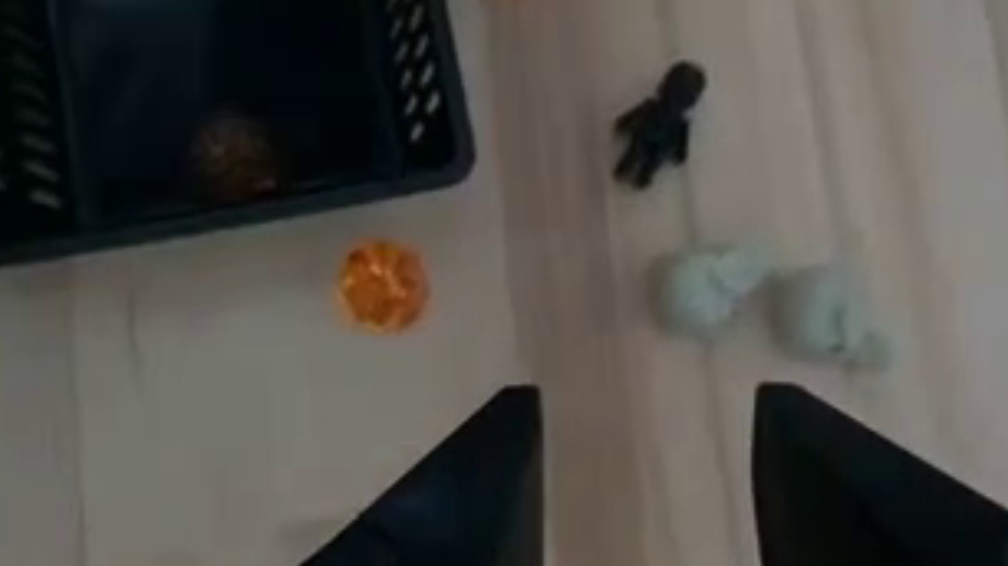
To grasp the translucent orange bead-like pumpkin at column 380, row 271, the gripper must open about 2 centimetres.
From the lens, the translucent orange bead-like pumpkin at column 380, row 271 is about 27 centimetres away.
